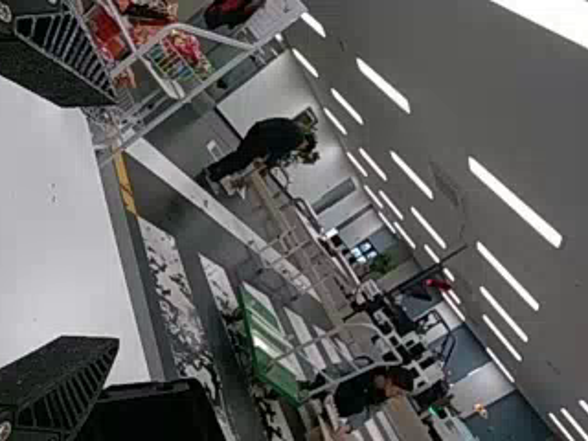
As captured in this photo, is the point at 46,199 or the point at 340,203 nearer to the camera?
the point at 46,199

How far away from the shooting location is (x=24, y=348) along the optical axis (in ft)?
1.454

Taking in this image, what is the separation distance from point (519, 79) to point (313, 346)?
3323 mm

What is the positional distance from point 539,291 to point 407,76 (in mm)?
3324

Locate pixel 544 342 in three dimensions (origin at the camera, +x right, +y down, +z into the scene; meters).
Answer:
(4.113, 2.020, 6.854)

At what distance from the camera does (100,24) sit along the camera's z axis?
5.101ft

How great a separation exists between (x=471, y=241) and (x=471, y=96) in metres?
3.742

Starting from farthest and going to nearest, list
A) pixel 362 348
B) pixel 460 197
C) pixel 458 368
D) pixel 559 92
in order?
pixel 458 368, pixel 362 348, pixel 460 197, pixel 559 92

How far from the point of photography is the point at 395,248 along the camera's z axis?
11063 mm

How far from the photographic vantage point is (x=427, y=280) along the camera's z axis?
22.018 ft

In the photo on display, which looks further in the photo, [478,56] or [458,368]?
[458,368]

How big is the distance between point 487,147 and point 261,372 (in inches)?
127.07

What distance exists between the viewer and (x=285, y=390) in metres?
2.672

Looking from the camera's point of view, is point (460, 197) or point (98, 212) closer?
point (98, 212)

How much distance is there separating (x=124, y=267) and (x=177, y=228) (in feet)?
3.494

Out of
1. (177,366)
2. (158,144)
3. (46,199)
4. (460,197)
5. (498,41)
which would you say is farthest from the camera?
(460,197)

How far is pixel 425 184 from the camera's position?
715.8cm

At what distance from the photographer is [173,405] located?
0.431 m

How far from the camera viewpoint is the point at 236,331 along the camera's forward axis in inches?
118.12

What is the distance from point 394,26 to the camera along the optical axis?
4.349 meters

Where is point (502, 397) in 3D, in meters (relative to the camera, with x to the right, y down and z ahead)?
(5.895, 5.054, 11.743)

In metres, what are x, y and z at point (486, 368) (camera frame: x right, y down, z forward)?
(5.554, 4.317, 11.998)

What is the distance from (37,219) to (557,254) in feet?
15.860
